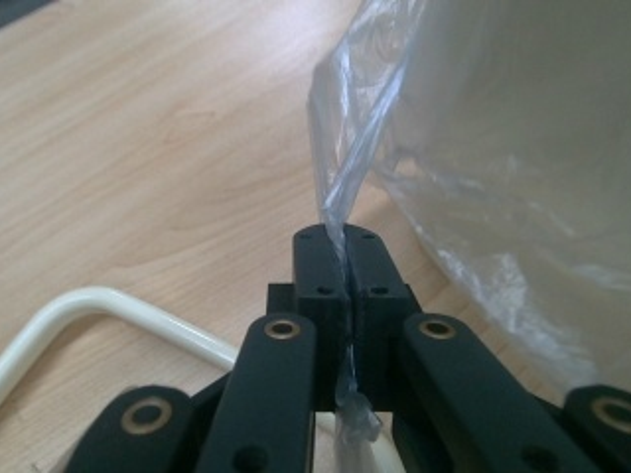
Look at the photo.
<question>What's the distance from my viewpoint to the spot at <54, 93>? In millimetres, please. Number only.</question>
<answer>253</answer>
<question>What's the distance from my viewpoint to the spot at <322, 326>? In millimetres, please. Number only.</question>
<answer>80</answer>
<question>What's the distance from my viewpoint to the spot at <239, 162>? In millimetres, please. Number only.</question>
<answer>214</answer>
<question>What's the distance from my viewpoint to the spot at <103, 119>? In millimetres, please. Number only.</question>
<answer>238</answer>
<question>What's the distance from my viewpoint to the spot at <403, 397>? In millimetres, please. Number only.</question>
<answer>76</answer>
